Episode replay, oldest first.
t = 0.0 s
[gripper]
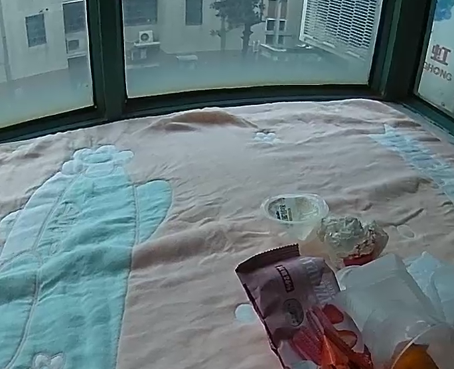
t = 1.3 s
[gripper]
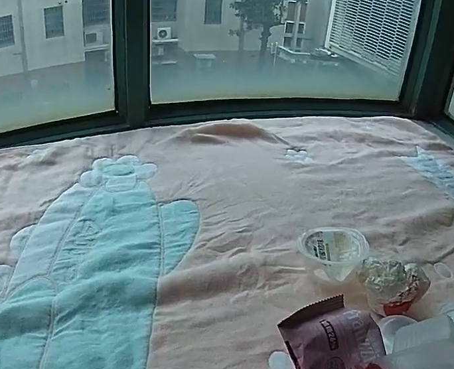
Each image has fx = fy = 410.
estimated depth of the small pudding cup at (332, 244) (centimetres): 38.5
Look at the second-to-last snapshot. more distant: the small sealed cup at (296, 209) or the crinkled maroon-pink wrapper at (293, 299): small sealed cup
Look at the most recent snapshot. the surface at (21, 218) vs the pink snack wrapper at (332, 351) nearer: pink snack wrapper at (332, 351)
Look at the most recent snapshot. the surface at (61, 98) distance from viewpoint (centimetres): 63.2
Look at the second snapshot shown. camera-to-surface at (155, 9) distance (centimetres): 61.0
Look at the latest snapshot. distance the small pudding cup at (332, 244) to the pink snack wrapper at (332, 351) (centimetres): 15.1
